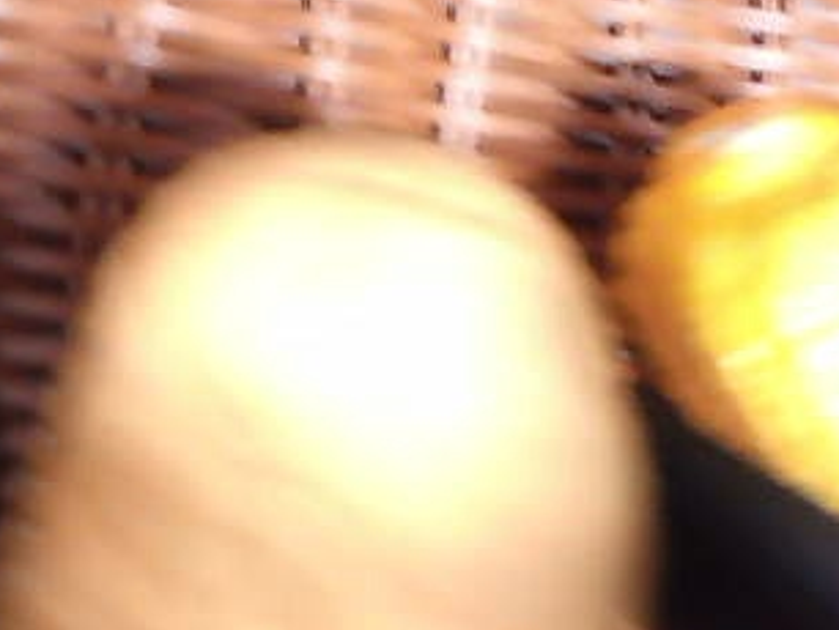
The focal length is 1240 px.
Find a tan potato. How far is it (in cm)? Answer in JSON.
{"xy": [316, 584], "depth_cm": 9.4}
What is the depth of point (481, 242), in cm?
10.7
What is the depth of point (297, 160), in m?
0.113
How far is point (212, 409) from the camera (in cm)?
9.8
